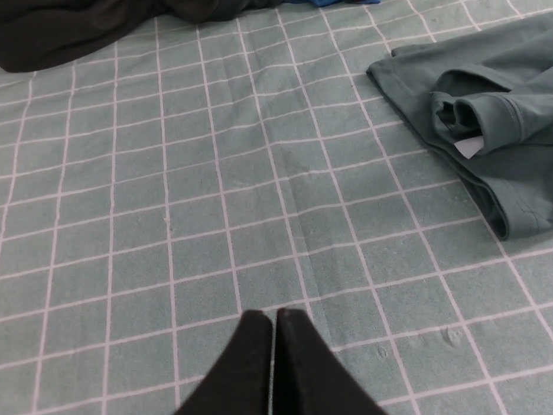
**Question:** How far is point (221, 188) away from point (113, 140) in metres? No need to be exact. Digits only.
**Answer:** 0.13

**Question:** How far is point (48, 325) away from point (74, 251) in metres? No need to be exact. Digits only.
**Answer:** 0.07

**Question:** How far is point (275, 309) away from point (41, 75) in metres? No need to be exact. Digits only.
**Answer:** 0.41

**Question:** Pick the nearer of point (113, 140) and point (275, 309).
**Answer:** point (275, 309)

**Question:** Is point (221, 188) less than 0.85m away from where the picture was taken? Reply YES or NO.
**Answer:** YES

